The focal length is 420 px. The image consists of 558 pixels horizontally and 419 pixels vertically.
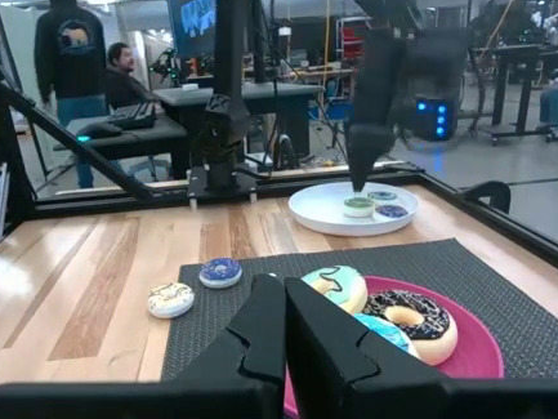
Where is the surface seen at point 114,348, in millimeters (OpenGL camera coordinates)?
(-152, -128, -372)

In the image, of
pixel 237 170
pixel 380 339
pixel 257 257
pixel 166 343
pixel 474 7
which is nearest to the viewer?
pixel 380 339

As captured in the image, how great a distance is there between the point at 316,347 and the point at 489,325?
37.1 cm

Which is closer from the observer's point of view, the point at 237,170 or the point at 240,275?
the point at 240,275

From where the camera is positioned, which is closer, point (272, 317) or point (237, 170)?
point (272, 317)

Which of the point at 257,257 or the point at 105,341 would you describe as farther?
the point at 257,257

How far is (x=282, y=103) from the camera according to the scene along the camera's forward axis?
1.71 meters

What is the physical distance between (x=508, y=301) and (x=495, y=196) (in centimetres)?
28.7

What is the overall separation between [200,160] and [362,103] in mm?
335

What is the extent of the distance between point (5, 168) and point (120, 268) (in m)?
0.33

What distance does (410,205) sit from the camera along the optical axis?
63.4 cm

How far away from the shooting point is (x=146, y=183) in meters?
0.77

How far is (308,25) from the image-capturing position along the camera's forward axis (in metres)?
3.42

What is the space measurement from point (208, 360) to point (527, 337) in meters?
0.39

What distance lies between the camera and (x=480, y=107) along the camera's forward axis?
12.946ft

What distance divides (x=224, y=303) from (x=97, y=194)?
45.6cm

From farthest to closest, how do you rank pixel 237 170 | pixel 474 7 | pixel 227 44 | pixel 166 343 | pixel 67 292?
pixel 474 7 → pixel 237 170 → pixel 227 44 → pixel 67 292 → pixel 166 343

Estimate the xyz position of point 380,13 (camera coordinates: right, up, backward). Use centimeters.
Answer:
(12.6, 24.4, -54.2)

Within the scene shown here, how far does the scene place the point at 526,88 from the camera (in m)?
3.92

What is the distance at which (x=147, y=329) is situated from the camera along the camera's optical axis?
0.40 metres

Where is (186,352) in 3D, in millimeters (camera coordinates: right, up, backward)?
(-83, -128, -366)

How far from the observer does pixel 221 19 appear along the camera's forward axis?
2.132 feet

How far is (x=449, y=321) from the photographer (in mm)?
343
